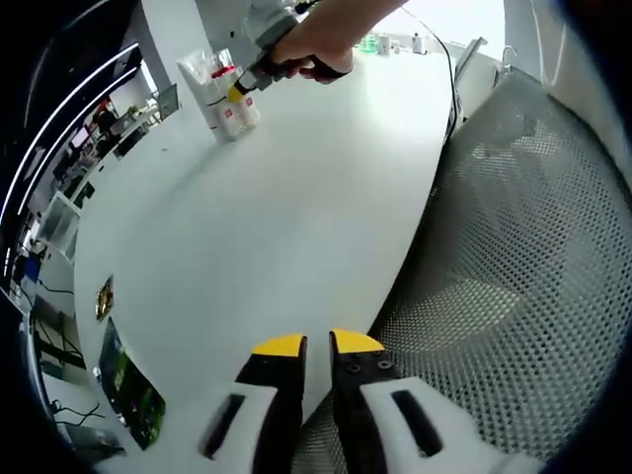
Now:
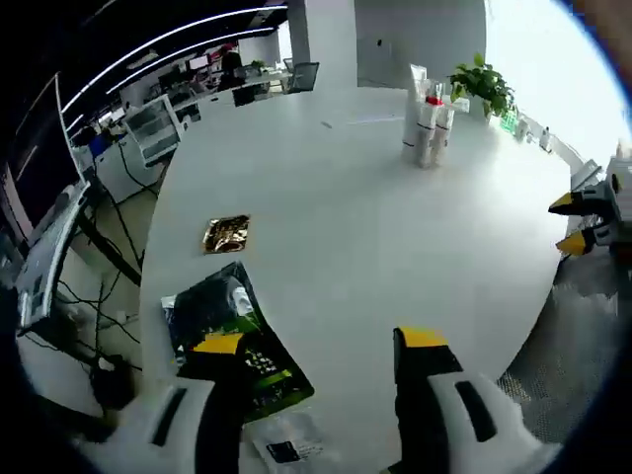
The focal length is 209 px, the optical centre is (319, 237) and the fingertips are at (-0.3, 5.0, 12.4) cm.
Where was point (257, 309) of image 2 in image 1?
[127, 360]
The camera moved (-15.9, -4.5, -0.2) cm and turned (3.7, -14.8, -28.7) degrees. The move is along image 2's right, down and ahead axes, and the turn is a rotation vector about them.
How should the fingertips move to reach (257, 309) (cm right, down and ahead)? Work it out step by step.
Match in image 1: (127, 360)
Lens distortion: too large to triangulate
Depth ~ 18.7 cm
Right of the camera ~ -6.0 cm
Down from the camera ~ 7.0 cm
Offset = (right, down, depth) - fingertips = (-6.0, 7.0, 18.7) - (-0.3, 5.0, 12.4) = (-5.7, 2.0, 6.3) cm
Would closing now pinch that exact spot? no
